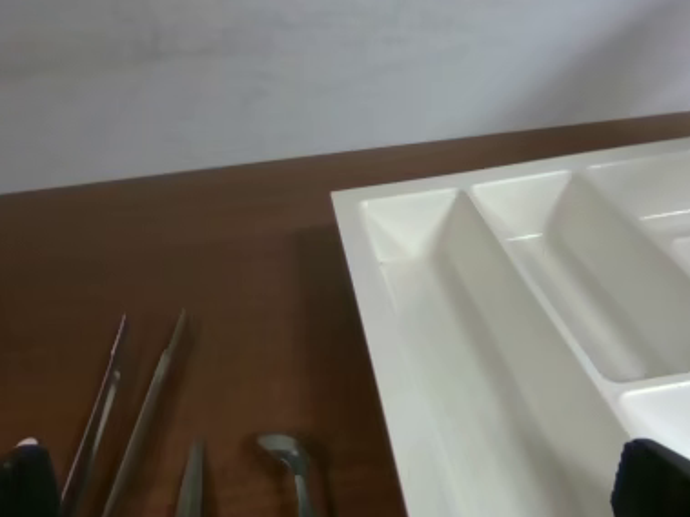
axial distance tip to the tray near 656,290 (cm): 22
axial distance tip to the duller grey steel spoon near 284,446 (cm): 16
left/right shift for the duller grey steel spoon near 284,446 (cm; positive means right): -3
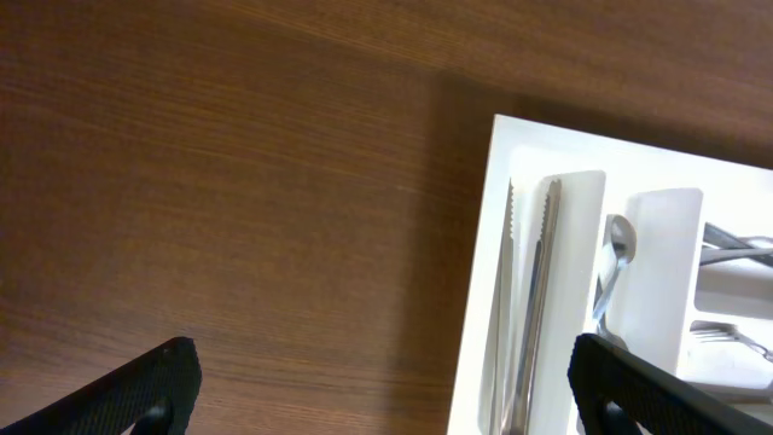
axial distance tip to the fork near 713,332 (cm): 19
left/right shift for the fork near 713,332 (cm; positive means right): 29
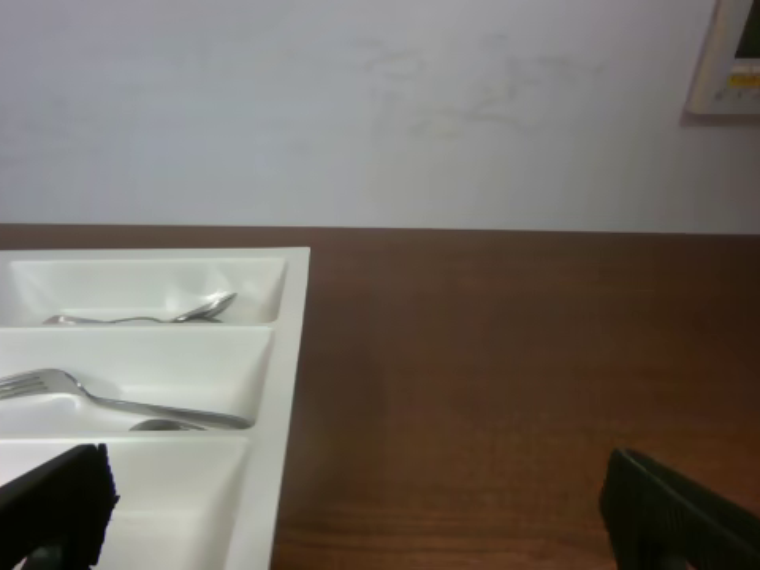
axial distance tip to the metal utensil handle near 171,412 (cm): 20
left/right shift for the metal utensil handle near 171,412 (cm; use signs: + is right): -12
